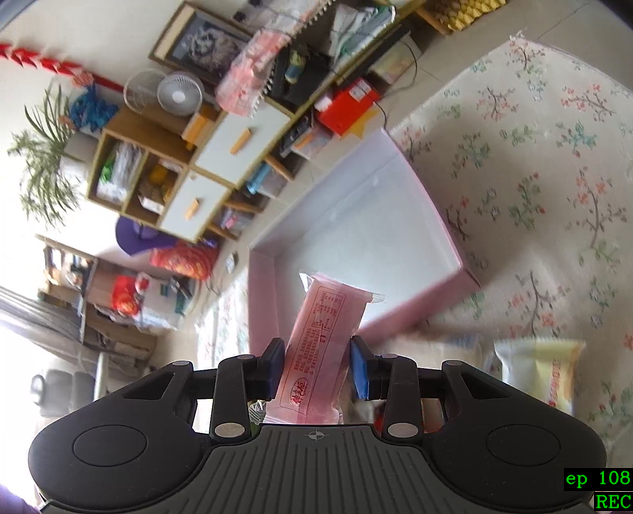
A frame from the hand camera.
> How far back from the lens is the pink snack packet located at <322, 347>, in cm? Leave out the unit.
12.7
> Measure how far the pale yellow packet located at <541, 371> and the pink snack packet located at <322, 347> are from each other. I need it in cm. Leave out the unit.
13.7
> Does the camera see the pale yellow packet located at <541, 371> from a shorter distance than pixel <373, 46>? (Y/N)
Y
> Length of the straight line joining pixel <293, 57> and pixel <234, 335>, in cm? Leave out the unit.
82.2
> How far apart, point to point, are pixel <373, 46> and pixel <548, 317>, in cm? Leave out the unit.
96.7
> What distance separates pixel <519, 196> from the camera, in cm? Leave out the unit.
19.9
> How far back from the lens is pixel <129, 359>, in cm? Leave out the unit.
224.1
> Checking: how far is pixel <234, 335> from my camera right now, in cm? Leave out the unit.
47.2
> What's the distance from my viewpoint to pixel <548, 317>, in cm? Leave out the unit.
15.9
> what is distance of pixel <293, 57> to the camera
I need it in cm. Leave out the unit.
73.8
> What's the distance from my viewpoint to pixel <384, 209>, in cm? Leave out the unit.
31.2
